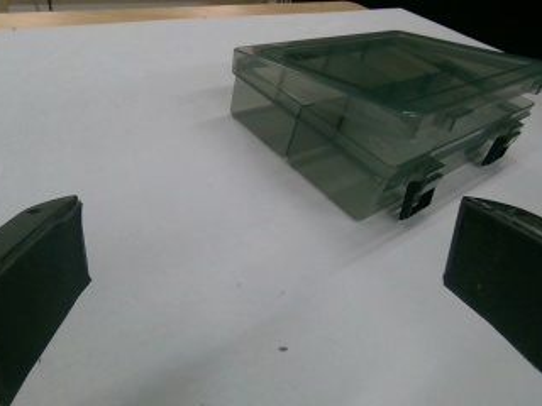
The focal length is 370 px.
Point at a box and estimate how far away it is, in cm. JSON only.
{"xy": [385, 110], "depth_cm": 17.1}
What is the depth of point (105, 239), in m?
0.173
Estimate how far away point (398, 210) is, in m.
0.223
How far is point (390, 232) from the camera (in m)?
0.209
